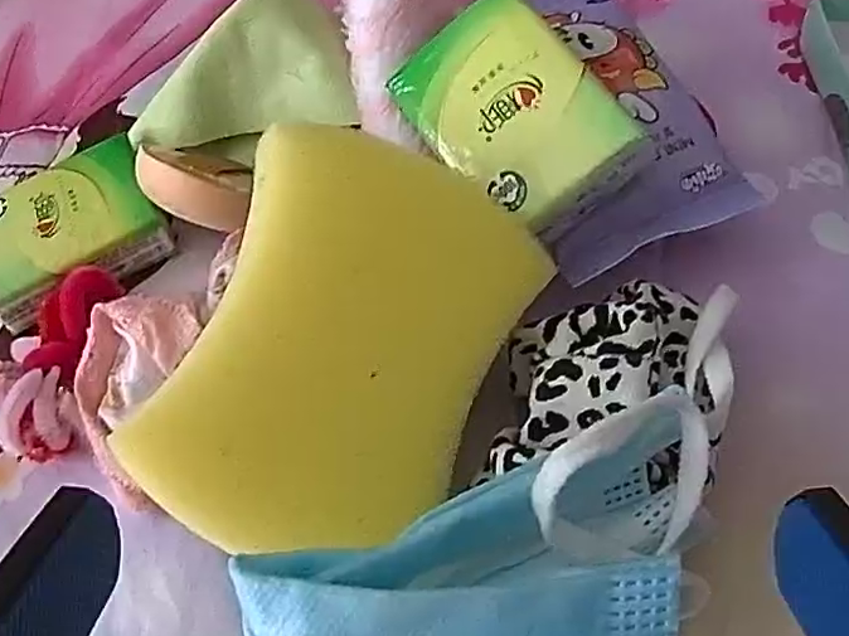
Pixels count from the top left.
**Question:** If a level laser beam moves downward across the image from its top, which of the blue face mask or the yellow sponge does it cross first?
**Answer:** the yellow sponge

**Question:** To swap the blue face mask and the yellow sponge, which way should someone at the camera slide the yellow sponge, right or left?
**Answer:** right

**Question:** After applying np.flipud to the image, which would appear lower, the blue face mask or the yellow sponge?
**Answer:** the yellow sponge

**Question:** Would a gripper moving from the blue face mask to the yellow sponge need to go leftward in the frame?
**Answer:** yes

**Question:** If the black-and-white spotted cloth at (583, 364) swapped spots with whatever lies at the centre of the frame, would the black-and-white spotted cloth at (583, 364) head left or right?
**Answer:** left

